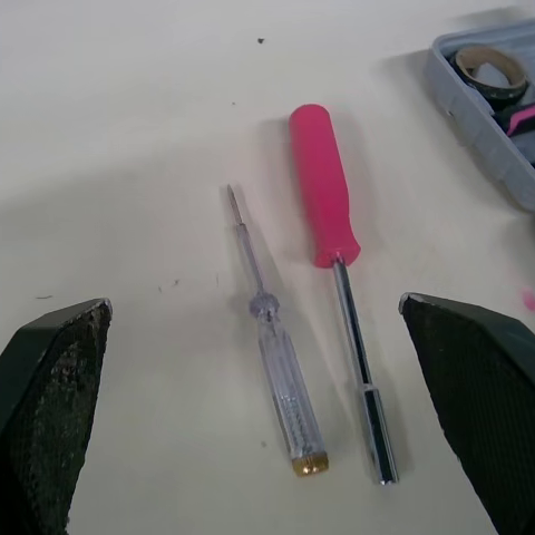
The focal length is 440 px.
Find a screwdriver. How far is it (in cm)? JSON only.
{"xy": [299, 426], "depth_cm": 16.1}
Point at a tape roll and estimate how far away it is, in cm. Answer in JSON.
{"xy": [469, 58], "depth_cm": 23.5}
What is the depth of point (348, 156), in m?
0.216
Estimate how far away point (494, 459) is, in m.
0.070
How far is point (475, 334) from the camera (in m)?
0.075
